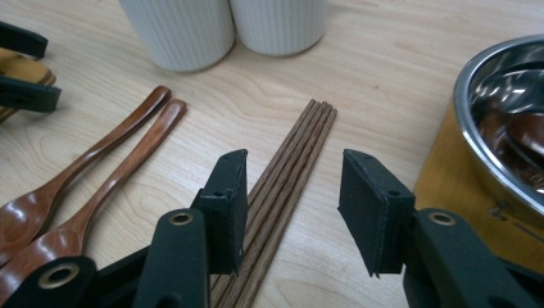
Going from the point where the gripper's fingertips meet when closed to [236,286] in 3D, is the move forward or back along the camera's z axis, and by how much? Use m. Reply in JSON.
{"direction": "forward", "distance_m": 0.039}

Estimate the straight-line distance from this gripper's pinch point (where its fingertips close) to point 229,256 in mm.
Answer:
46

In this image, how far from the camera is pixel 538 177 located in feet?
0.49

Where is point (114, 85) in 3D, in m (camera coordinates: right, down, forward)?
(-0.146, -0.064, 0.259)

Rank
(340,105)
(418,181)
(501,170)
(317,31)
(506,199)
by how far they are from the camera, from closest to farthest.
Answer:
1. (501,170)
2. (506,199)
3. (418,181)
4. (340,105)
5. (317,31)

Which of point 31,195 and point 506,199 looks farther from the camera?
point 31,195

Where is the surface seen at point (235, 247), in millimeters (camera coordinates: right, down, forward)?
(-10, 26, 79)

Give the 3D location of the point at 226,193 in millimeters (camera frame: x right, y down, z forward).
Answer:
(-12, 11, 76)

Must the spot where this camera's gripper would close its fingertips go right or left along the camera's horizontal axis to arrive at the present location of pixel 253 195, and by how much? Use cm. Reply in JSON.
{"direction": "left", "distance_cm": 2.0}

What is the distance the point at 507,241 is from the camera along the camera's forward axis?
148 mm

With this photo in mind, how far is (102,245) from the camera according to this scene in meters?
0.17

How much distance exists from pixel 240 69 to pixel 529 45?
20.0 centimetres

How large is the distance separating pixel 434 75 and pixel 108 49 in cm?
31.5

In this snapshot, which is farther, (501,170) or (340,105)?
(340,105)

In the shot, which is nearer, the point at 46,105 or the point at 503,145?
the point at 503,145

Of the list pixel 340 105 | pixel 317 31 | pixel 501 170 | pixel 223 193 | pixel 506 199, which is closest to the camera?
pixel 223 193

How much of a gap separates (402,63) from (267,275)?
20.0 cm

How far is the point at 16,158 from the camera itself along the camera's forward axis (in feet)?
0.73

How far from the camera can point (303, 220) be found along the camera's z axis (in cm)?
17.0

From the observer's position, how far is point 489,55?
159 millimetres

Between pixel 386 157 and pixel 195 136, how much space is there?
0.14m

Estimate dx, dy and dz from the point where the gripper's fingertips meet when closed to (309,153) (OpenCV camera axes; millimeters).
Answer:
(18, -7, 80)

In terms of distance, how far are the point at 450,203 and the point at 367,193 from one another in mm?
112

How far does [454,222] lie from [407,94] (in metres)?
0.17

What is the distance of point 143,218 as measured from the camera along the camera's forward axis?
18.1 cm

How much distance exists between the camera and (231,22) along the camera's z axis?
0.25 meters

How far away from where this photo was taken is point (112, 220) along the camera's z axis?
0.18 metres
